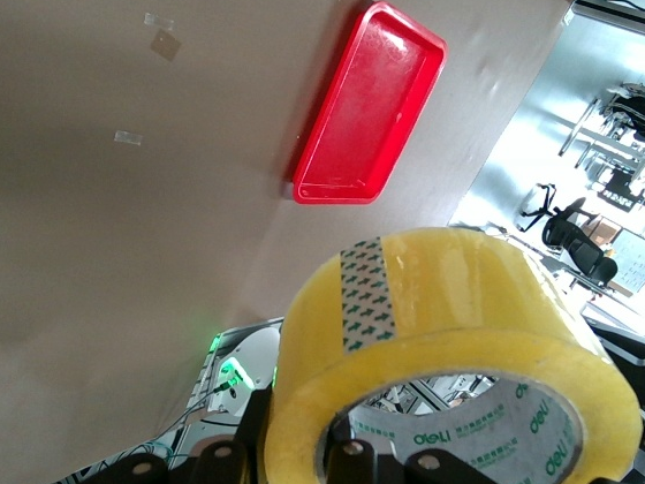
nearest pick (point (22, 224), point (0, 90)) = point (0, 90)
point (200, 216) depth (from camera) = 67.8 cm
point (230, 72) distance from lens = 57.4 cm
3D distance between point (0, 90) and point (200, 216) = 30.5 cm
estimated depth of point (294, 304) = 15.6 cm
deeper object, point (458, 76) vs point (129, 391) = point (458, 76)
